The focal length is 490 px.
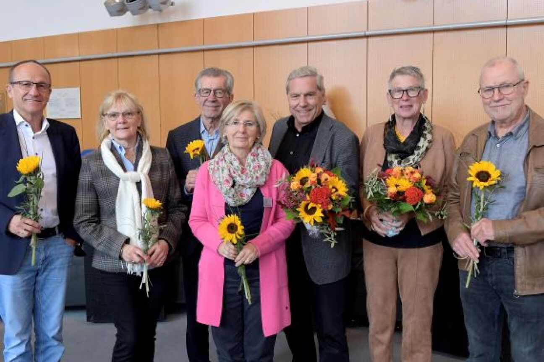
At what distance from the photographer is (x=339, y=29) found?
527 centimetres

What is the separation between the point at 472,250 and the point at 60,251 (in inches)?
81.4

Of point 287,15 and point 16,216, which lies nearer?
point 16,216

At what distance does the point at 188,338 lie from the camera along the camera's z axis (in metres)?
3.11

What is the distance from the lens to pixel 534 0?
4418mm

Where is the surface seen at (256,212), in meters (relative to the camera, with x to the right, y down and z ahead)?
(-0.08, 0.15, 2.35)

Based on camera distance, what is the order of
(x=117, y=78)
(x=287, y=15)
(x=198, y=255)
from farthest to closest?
(x=117, y=78), (x=287, y=15), (x=198, y=255)

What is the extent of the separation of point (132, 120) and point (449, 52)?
3.53 meters

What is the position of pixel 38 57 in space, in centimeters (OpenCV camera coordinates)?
(-332, -176, 691)

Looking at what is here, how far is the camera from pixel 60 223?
2.56 m

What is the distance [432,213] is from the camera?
253cm

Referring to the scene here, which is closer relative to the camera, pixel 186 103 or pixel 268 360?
pixel 268 360

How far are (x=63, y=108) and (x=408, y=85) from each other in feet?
19.0

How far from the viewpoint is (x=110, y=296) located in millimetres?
2422

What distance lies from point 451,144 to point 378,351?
119 cm

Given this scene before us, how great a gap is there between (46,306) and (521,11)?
180 inches

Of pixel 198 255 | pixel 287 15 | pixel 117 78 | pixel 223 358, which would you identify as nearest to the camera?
pixel 223 358

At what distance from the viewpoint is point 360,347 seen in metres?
3.74

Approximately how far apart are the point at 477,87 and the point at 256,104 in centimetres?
313

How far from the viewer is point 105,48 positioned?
258 inches

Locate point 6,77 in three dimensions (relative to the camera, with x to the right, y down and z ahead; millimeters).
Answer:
(-3913, -1523, 7148)

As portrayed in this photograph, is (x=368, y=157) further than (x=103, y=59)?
No

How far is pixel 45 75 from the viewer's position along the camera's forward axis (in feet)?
8.37
